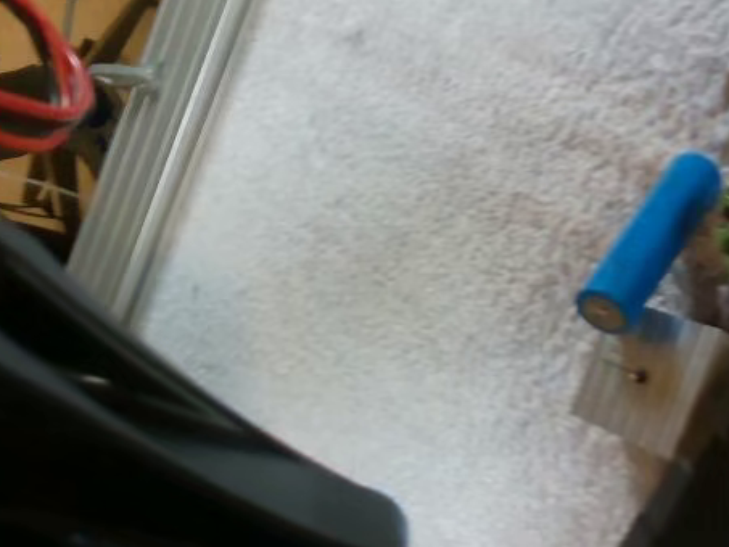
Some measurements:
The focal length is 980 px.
What depth does the camera see the blue cylinder @ (628,277) at?

Somewhere near 27.2 cm.

What's your best estimate of how long the blue cylinder @ (628,277) is?

Roughly 5.8 cm.

Width of the blue cylinder @ (628,277) please.

Maybe 1.6 cm.

